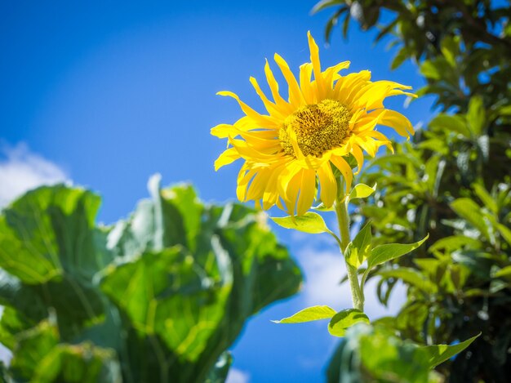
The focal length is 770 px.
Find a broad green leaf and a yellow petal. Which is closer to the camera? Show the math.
Broad green leaf: at (308, 315), depth ≈ 64.0 cm
Yellow petal: at (316, 65), depth ≈ 73.0 cm
Comparison: 64.0 < 73.0
Answer: broad green leaf
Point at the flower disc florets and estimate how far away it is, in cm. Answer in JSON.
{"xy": [316, 127], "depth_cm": 71.6}
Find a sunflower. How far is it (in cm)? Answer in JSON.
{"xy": [308, 133], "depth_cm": 70.9}
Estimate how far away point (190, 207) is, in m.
0.447
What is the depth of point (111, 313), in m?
0.418
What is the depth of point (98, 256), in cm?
44.7
